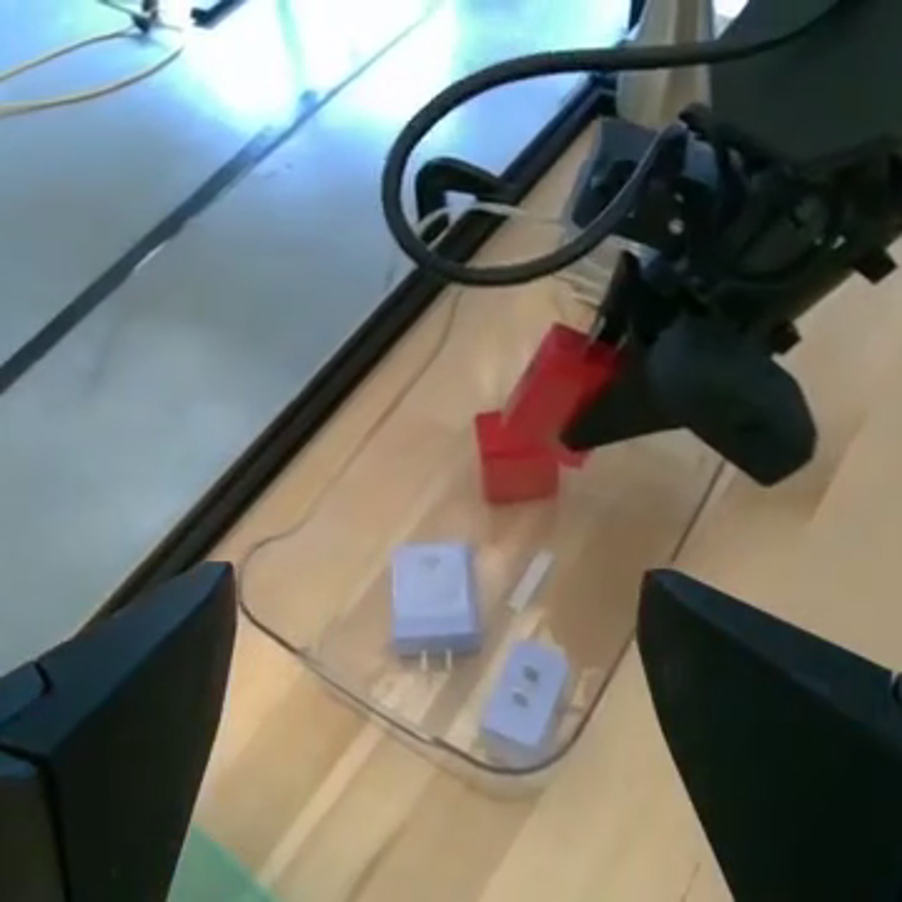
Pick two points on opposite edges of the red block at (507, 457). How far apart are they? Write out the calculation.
Physical size ≈ 4.3 cm
Opposite edges: (479, 457), (557, 457)
Size in pixels = 557 − 479 = 78 px
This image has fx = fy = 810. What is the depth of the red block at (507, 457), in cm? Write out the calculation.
Depth = focal length × physical size ÷ size in pixels = 810 × 4.3 ÷ 78 = 44.7 cm
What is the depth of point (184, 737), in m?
0.087
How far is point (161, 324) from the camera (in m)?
1.881
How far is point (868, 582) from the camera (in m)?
0.433
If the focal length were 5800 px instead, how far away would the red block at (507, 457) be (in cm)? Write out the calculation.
Depth = focal length × physical size ÷ size in pixels = 5800 × 4.3 ÷ 78 = 319.7 cm
